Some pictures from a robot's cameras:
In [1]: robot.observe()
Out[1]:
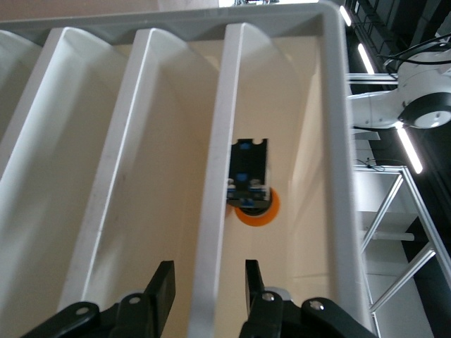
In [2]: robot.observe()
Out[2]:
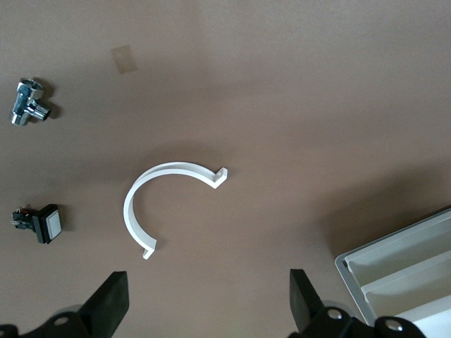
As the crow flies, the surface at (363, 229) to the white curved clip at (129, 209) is 386 millimeters.
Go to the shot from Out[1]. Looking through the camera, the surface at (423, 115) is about 490 millimeters away.
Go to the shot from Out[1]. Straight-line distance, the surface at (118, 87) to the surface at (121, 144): 118 millimeters.
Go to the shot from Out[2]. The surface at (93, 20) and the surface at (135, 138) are 145 millimeters apart.
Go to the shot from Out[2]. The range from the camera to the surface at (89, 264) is 464 millimeters.
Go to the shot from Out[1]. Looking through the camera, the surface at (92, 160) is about 242 millimeters away.
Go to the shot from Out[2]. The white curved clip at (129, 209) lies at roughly 405 millimeters from the camera.
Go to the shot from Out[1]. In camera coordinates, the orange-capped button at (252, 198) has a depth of 179 millimeters.
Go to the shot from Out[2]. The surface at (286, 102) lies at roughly 363 millimeters from the camera.
